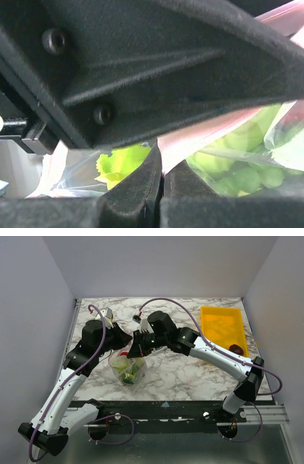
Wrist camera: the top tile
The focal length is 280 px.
In the actual world, pixel (x=78, y=128) is how far from pixel (x=286, y=72)? [metres]
Answer: 0.068
How far into the scene is pixel (x=78, y=128), counting from the camera? [metres]
Answer: 0.097
Estimate the real-world distance between pixel (x=289, y=54) and pixel (x=41, y=82). [metres]
Answer: 0.070
